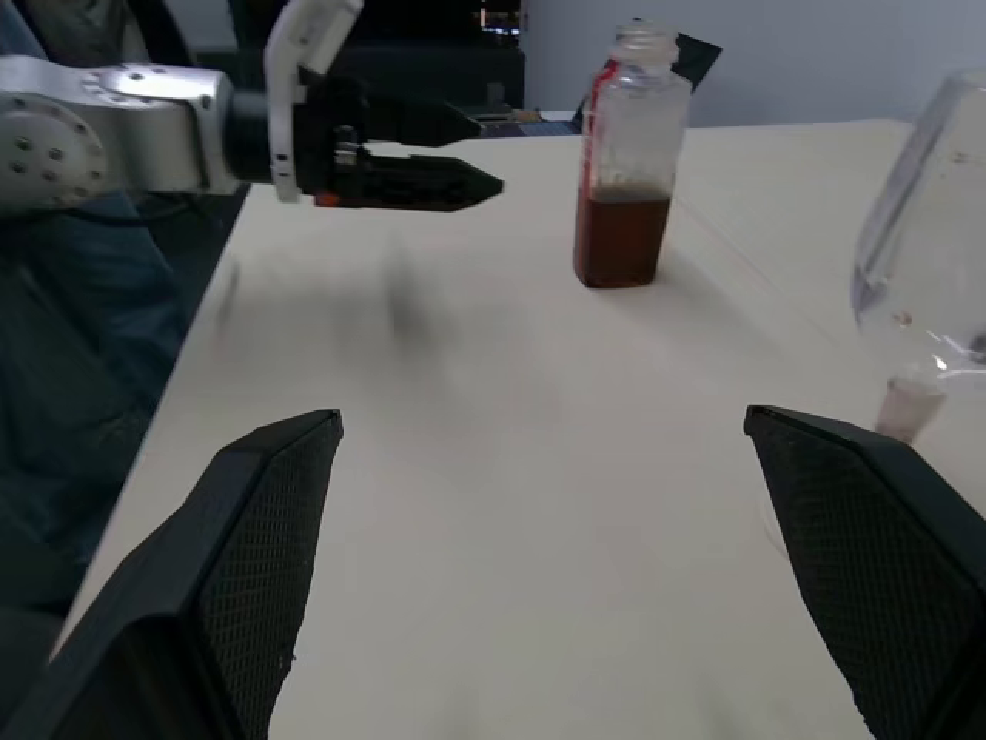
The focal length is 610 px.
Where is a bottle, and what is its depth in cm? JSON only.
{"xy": [638, 100], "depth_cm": 36.5}
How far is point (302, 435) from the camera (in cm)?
8.5
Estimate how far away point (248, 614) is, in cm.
6.5
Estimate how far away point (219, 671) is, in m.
0.059
